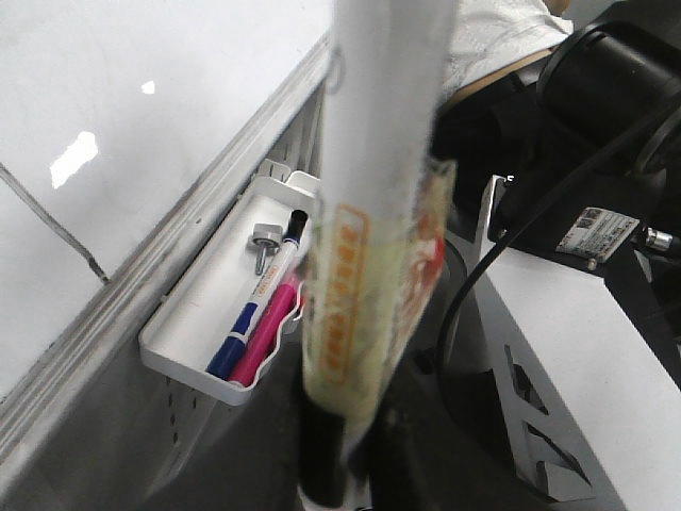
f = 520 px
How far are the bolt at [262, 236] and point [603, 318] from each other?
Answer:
285 millimeters.
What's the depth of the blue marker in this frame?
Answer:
384 millimeters.
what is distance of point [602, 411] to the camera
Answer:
398 millimeters.
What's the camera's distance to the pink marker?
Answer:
399 millimeters.
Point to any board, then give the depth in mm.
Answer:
[138, 138], 233 millimeters
